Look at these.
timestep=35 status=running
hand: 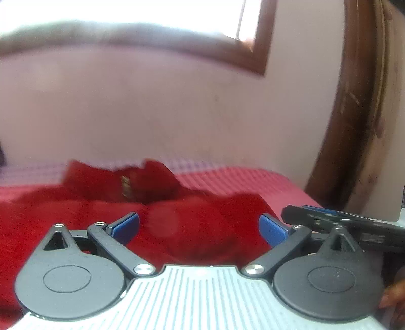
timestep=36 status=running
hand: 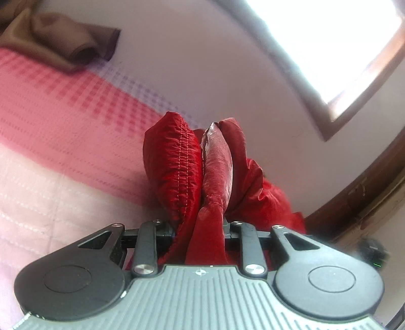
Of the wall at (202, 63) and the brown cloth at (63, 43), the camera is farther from the wall.
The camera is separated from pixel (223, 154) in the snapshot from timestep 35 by 0.61 m.
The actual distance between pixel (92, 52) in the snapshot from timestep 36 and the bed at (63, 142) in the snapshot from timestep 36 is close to 0.28 m.
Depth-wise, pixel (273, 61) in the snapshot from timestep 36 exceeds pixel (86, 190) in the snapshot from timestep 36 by 0.29 m.
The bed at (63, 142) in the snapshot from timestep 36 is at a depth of 0.21 m.
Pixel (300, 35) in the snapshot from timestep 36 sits 0.46 m from the camera.
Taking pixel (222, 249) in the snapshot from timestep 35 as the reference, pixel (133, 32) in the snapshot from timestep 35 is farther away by 0.14 m.
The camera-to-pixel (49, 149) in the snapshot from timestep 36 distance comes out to 0.19 m.
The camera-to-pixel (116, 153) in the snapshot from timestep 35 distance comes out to 0.49 m.
